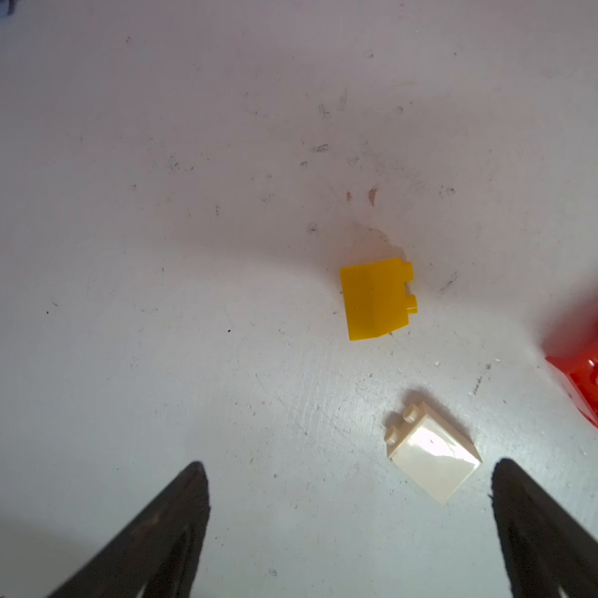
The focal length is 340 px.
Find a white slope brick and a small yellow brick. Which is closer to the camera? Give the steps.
White slope brick: at (432, 455), depth: about 17.3 cm
Small yellow brick: at (376, 299), depth: about 15.0 cm
Comparison: 15.0 < 17.3
Closer to the camera: small yellow brick
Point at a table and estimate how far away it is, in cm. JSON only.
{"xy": [71, 259], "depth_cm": 19.1}
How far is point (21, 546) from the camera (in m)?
0.221
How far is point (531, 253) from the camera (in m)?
0.169
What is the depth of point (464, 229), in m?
0.171
